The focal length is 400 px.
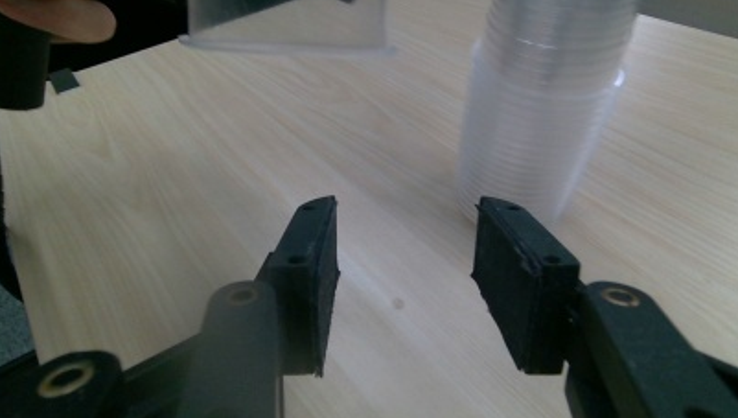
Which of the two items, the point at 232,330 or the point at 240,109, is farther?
the point at 240,109

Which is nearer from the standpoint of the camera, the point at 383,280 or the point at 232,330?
the point at 232,330

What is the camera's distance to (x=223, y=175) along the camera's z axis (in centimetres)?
28.3

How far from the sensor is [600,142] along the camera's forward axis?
28.7cm

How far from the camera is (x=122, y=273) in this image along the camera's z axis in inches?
9.05

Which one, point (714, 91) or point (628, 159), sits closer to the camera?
point (628, 159)

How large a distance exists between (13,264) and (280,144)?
18.0cm

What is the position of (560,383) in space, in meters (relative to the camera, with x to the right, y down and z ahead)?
(0.085, 0.077, 0.176)

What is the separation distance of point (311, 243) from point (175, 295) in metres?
0.170

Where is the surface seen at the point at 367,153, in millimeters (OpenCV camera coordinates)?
(-1, -40, 291)

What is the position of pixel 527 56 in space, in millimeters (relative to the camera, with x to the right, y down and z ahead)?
(67, -64, 166)

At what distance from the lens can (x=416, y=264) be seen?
0.223 metres

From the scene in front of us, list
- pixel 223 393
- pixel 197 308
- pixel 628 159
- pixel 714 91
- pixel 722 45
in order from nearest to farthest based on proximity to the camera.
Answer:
pixel 223 393
pixel 197 308
pixel 628 159
pixel 714 91
pixel 722 45

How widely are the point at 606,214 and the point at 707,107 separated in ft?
0.539

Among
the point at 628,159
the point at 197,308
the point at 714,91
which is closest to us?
the point at 197,308

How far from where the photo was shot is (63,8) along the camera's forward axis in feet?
0.471

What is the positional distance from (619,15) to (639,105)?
7.96 inches

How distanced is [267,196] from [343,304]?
98 millimetres

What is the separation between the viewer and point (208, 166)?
11.44 inches

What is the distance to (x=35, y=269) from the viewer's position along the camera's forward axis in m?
0.235

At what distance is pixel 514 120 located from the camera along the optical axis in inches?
7.26

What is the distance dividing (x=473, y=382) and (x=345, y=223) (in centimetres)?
11.4

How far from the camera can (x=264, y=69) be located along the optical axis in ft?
1.273
